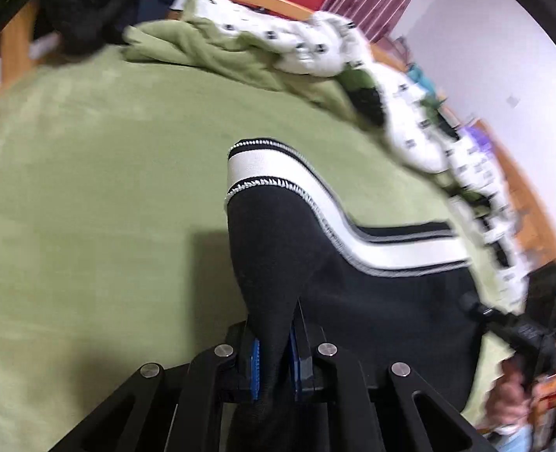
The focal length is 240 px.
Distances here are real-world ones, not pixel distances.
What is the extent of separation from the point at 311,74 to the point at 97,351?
0.686 metres

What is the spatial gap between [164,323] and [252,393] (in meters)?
0.147

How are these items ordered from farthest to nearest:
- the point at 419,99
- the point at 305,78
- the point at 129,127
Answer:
the point at 419,99 → the point at 305,78 → the point at 129,127

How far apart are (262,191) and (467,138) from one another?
91.8cm

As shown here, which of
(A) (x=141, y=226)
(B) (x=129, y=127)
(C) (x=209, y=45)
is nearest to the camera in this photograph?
(A) (x=141, y=226)

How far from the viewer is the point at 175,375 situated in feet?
0.220

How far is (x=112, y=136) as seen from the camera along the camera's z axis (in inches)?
10.70

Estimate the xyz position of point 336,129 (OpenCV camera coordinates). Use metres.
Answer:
(0.147, -0.247, 0.562)

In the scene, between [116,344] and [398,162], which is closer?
[116,344]

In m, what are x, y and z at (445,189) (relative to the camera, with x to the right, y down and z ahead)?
(0.615, -0.144, 0.718)

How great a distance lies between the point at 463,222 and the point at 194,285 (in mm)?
891

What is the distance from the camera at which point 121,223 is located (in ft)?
0.698

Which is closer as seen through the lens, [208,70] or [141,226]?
[141,226]

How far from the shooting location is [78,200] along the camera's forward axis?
0.201 meters

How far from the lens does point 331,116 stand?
602 millimetres

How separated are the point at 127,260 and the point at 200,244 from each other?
0.078 metres

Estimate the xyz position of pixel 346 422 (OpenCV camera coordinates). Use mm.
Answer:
(18, 50, 44)

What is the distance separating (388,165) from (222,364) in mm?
646

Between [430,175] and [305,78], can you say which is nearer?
[305,78]

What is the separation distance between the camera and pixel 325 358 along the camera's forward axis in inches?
2.86

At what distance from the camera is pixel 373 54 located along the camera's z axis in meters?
0.717

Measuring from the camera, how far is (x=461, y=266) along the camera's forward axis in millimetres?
224

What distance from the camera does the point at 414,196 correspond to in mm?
564
